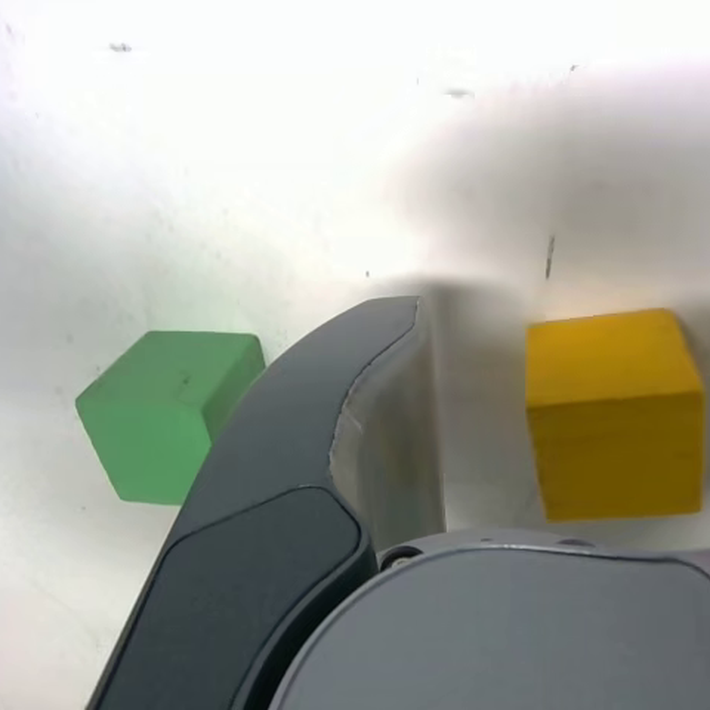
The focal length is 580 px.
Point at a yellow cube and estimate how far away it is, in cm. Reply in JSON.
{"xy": [613, 380], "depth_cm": 14.1}
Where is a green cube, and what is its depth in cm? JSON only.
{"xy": [156, 410], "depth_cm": 15.6}
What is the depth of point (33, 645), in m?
0.334
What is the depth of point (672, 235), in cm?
15.0
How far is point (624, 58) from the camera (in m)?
0.130
